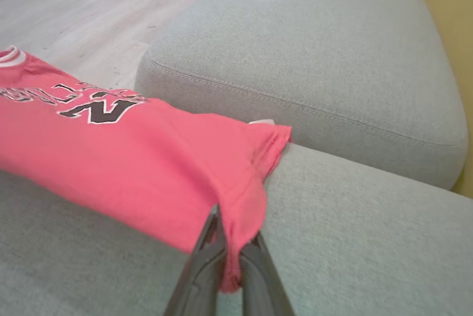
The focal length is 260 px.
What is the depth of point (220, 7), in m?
0.49
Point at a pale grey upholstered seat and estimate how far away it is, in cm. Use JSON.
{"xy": [310, 53], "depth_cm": 41.2}
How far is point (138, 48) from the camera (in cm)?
105.3
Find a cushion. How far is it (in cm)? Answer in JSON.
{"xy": [420, 273], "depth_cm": 19.5}
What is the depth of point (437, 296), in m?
0.19
